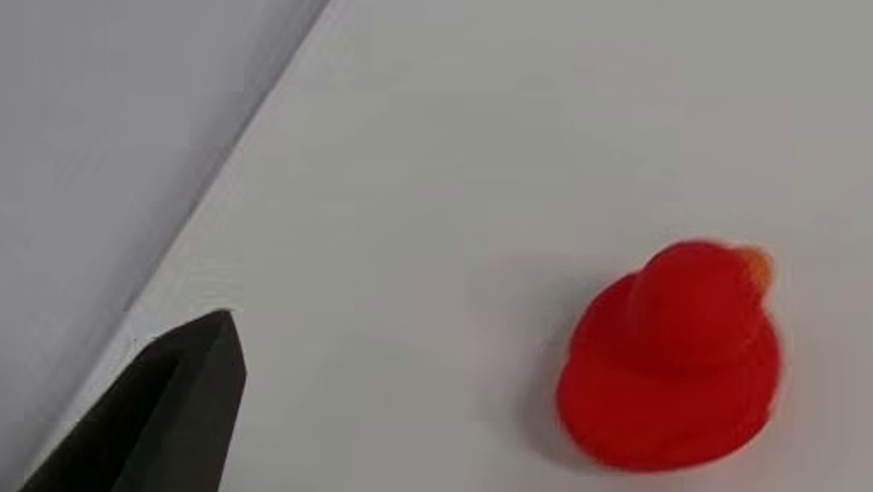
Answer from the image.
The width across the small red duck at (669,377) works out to 0.044 m.
